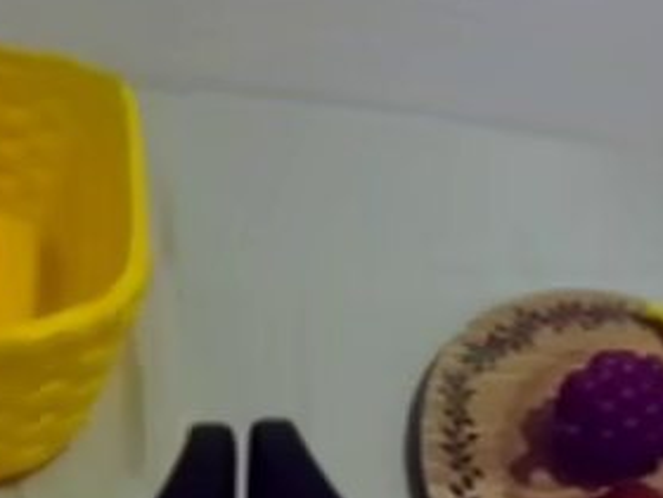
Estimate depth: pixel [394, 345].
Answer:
The depth is 55.4 centimeters.
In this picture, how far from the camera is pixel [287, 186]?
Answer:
I'd estimate 65.7 centimeters.
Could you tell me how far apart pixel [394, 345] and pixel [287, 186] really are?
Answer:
That's roughly 16.1 centimeters.
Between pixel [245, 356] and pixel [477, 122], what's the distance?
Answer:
Looks like 38.2 centimeters.
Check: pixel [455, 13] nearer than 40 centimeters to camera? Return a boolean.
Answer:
False
